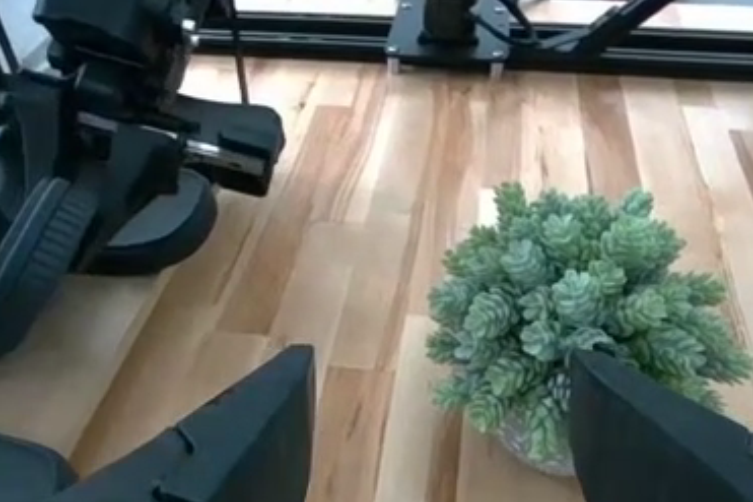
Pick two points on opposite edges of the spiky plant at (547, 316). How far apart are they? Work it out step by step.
Real size ≈ 13.5 cm
Edges: (429, 354), (686, 272)
Apparent size = √((686 − 429)² + (354 − 272)²) = 270 px
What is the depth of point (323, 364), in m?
0.431
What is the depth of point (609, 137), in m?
0.608
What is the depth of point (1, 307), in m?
0.326
